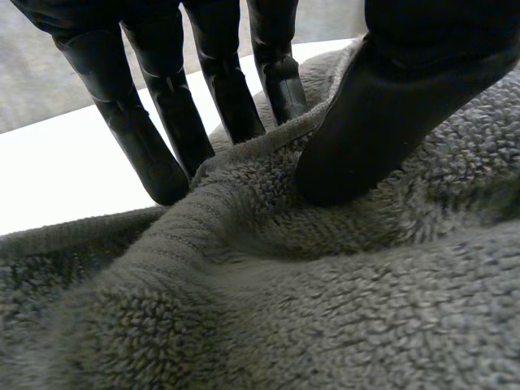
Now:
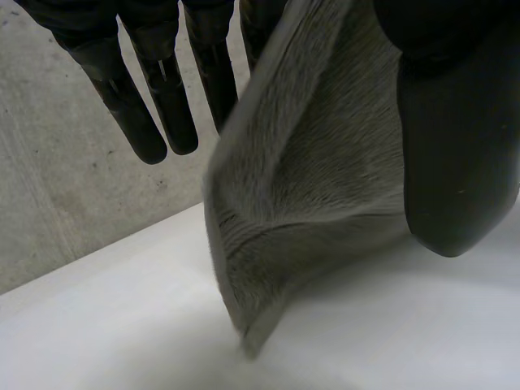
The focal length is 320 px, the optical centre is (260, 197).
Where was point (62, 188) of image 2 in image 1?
out of view
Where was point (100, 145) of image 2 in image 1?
out of view
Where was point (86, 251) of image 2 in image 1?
[34, 118]
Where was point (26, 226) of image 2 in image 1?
out of view
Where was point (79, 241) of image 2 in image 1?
[23, 105]
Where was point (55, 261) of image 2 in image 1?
out of view
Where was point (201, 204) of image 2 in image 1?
hidden
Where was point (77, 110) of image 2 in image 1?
out of view
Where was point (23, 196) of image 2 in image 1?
out of view
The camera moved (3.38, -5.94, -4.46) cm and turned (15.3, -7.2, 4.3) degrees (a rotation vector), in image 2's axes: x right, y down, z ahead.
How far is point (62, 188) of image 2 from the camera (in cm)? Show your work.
Match in image 1: out of view, so can't triangulate
Depth by eye: about 56.6 cm
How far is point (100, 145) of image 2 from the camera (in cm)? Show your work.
Match in image 1: out of view, so can't triangulate
Depth by eye: about 61.1 cm
